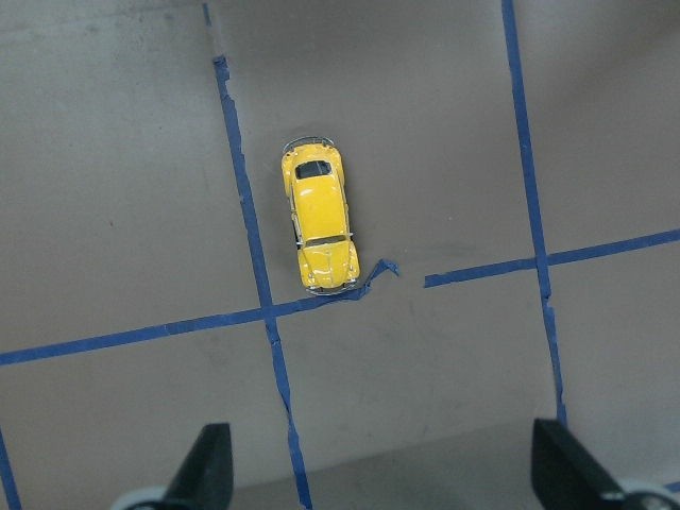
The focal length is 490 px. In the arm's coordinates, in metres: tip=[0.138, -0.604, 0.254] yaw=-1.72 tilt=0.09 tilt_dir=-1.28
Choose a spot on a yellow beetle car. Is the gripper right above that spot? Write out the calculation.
Yellow beetle car: at (310, 162)
Where the gripper would land: (332, 307)
Error right in the image: about -0.017 m
Error up in the image: about 0.119 m
Image right, in the arm's axes = (cos(yaw), sin(yaw)) = (cos(-1.72), sin(-1.72)) = (-0.149, -0.989)
Image up, in the arm's axes = (-sin(yaw), cos(yaw)) = (0.989, -0.149)
Move = error right * image right + error up * image up = -0.017 * (-0.149, -0.989) + 0.119 * (0.989, -0.149) = (0.120, -0.001) m
Target = tip + move = (0.138, -0.604) + (0.120, -0.001) = (0.258, -0.605) m
Distance to move = sqrt(0.120^2 + (-0.001)^2) = 0.120 m
Lined up (within 0.02 m)? 0.120 >= 0.02, so no
